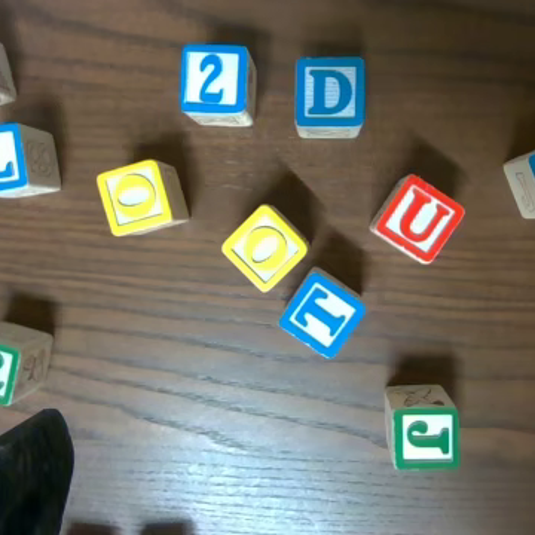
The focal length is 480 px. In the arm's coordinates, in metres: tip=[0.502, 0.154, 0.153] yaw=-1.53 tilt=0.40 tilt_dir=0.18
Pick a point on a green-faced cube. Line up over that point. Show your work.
Green-faced cube: pixel (421, 407)
Spot straight below the gripper: (312, 333)
Offset right in the image: about 0.051 m
Offset up in the image: about -0.034 m
Image right, in the arm's axes = (cos(yaw), sin(yaw)) = (cos(-1.53), sin(-1.53)) = (0.041, -0.999)
Image up, in the arm's axes = (-sin(yaw), cos(yaw)) = (0.999, 0.041)
Move = offset right * image right + offset up * image up = 0.051 * (0.041, -0.999) + (-0.034) * (0.999, 0.041) = (-0.032, -0.052) m
Goal = tip + move = (0.502, 0.154) + (-0.032, -0.052) = (0.470, 0.102) m
Distance to move = sqrt((-0.032)^2 + (-0.052)^2) = 0.061 m
Lined up to begin with (within 0.02 m)? 0.061 >= 0.02, so no
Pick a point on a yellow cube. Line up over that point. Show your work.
Yellow cube: pixel (265, 247)
Spot straight below the gripper: (312, 333)
Offset right in the image: about -0.021 m
Offset up in the image: about 0.039 m
Image right, in the arm's axes = (cos(yaw), sin(yaw)) = (cos(-1.53), sin(-1.53)) = (0.041, -0.999)
Image up, in the arm's axes = (-sin(yaw), cos(yaw)) = (0.999, 0.041)
Move = offset right * image right + offset up * image up = -0.021 * (0.041, -0.999) + 0.039 * (0.999, 0.041) = (0.038, 0.023) m
Goal = tip + move = (0.502, 0.154) + (0.038, 0.023) = (0.540, 0.177) m
Distance to move = sqrt(0.038^2 + 0.023^2) = 0.044 m
Lined up to begin with (within 0.02 m)? 0.044 >= 0.02, so no
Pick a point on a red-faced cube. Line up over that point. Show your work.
Red-faced cube: pixel (416, 220)
Spot straight below the gripper: (312, 333)
Offset right in the image: about 0.046 m
Offset up in the image: about 0.051 m
Image right, in the arm's axes = (cos(yaw), sin(yaw)) = (cos(-1.53), sin(-1.53)) = (0.041, -0.999)
Image up, in the arm's axes = (-sin(yaw), cos(yaw)) = (0.999, 0.041)
Move = offset right * image right + offset up * image up = 0.046 * (0.041, -0.999) + 0.051 * (0.999, 0.041) = (0.053, -0.044) m
Goal = tip + move = (0.502, 0.154) + (0.053, -0.044) = (0.555, 0.110) m
Distance to move = sqrt(0.053^2 + (-0.044)^2) = 0.069 m
Lined up to begin with (within 0.02 m)? 0.069 >= 0.02, so no
